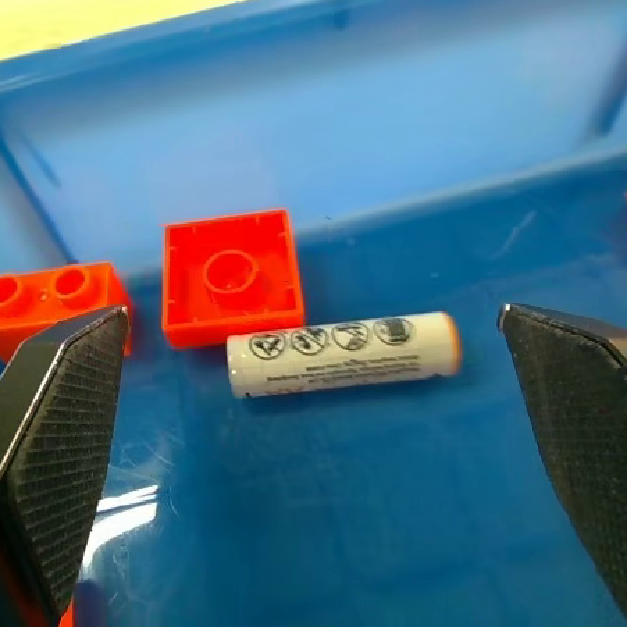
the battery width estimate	0.6 inches
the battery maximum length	2.1 inches
